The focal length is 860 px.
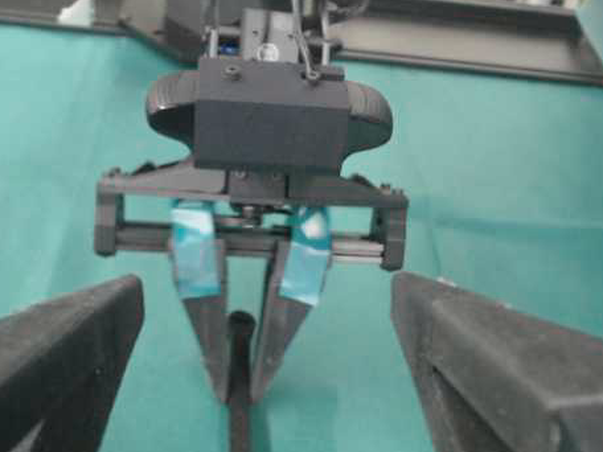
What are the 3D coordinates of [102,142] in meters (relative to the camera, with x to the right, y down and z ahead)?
(-0.148, -0.062, 0.636)

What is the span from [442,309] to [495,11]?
2.910 ft

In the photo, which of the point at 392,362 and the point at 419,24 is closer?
the point at 392,362

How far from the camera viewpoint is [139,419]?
1.394ft

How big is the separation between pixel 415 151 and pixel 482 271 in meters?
0.154

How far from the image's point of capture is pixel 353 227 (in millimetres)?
590

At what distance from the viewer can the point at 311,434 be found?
43.6 cm

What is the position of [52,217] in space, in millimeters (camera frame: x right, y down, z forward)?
(-161, -6, 549)

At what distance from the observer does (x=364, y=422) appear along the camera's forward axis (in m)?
0.448

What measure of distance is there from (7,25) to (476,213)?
45.3cm

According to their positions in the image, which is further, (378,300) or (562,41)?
(562,41)

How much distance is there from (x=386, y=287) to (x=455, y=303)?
42.0 centimetres

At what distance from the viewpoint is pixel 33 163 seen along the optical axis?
0.598 m

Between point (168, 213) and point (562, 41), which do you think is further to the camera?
point (562, 41)

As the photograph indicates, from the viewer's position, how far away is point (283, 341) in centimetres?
39.8

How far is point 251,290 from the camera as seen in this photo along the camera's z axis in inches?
20.58

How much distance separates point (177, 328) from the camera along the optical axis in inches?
19.05

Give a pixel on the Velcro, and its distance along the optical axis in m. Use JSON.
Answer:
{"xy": [242, 450], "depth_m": 0.411}
